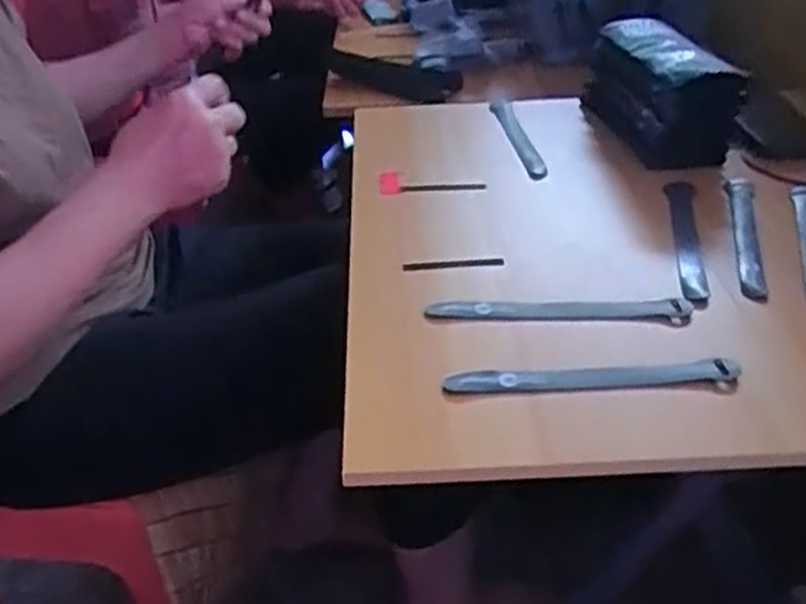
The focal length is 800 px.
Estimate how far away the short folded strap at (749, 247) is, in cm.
71.9
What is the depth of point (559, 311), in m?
0.59
